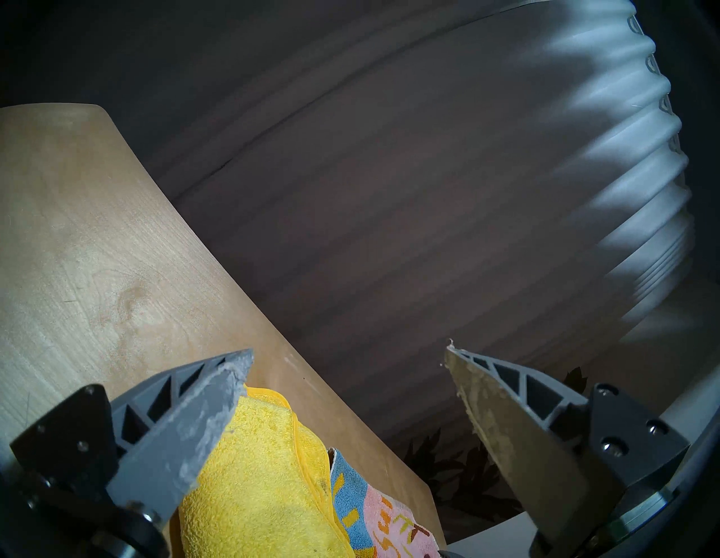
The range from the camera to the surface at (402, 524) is 17.8 inches.
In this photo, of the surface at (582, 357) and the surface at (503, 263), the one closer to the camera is the surface at (503, 263).
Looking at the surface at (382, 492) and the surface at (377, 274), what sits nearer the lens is the surface at (382, 492).
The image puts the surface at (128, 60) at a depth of 25.7 inches.
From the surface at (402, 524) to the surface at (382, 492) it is 2.9 inches.
